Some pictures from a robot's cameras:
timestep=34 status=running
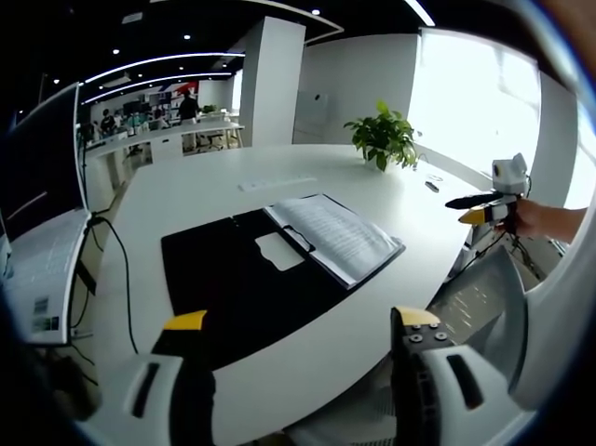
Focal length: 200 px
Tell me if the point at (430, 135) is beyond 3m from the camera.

no

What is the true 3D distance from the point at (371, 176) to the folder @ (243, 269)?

0.76m

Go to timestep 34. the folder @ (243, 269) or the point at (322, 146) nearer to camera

the folder @ (243, 269)

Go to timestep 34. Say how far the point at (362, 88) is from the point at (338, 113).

0.62m

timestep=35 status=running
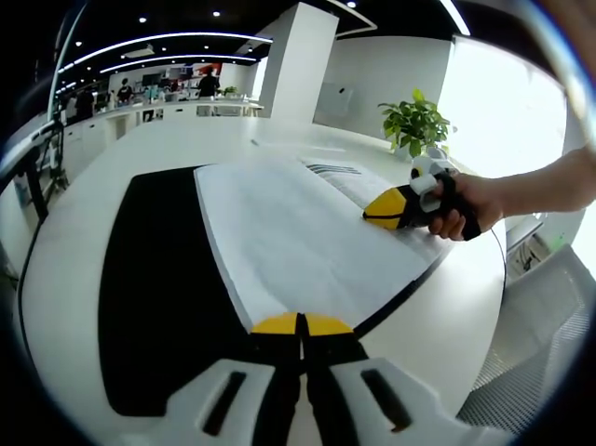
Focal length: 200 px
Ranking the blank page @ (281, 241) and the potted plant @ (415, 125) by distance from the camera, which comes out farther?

the potted plant

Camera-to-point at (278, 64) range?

2.08m

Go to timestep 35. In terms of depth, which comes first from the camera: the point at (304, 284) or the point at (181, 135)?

the point at (304, 284)

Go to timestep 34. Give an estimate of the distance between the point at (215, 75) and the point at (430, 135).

6.89m

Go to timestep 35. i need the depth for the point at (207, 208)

0.20m

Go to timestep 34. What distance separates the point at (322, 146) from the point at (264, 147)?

0.44m

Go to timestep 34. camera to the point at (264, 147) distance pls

1.14m

